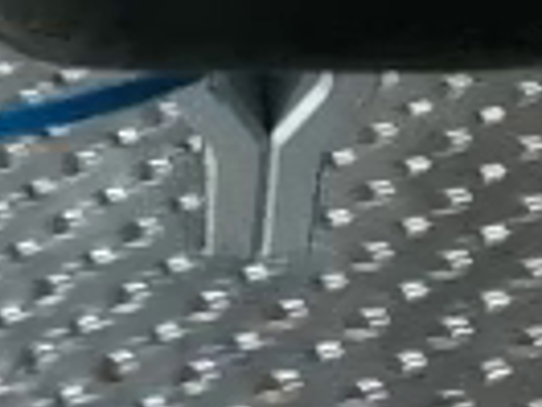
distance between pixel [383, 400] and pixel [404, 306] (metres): 0.027
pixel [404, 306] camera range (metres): 0.316
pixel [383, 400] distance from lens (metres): 0.301
